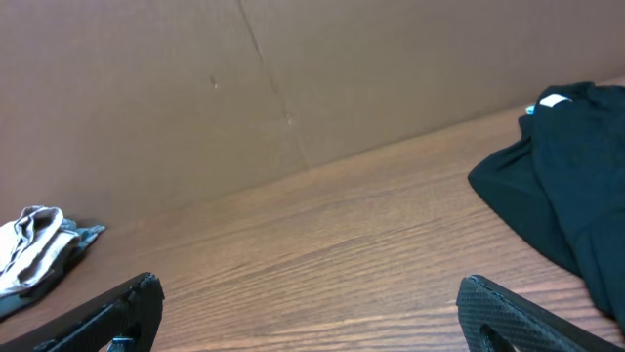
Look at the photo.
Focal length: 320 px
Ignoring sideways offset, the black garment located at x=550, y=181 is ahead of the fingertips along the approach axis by 230mm.
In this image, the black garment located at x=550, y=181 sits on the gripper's right.
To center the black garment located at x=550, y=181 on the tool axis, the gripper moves 253mm right and 73mm down.
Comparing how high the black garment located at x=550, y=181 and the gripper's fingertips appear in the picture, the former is higher.
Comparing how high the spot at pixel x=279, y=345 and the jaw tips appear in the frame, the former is lower.
